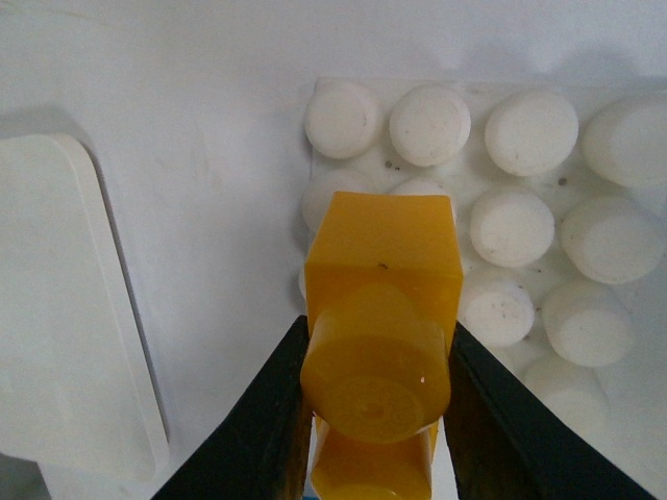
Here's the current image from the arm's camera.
Q: From this photo, how wide is the yellow block at pixel <383, 265>? [inches]
A: 1.2 in
Q: In this picture, how far from the camera is the yellow block at pixel <383, 265>? [inches]
A: 3.2 in
